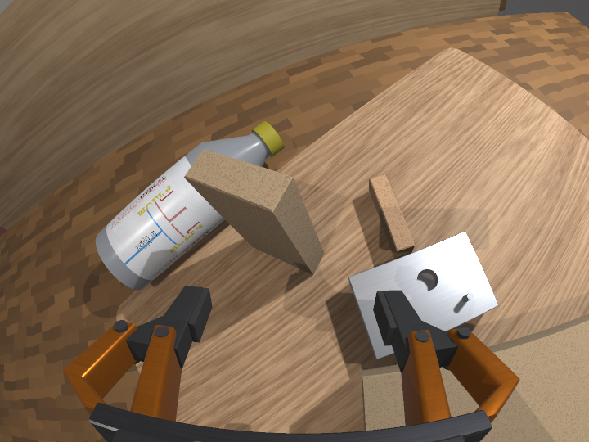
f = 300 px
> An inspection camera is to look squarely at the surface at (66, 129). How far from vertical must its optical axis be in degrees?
90°.
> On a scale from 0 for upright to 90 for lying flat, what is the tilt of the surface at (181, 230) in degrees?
22°.
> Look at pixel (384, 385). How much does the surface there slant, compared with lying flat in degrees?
0°.
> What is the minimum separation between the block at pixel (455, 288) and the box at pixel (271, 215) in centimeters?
2.8cm.
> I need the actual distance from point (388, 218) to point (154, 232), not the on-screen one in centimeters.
17.7cm.
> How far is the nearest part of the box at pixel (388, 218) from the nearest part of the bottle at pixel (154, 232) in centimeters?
7.8cm.
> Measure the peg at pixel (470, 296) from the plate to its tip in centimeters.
1.1cm.
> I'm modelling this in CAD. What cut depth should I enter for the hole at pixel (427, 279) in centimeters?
0.9cm.
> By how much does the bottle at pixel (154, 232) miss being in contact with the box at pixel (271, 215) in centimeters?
1.7cm.
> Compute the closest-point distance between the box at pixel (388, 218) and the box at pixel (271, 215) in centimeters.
5.1cm.
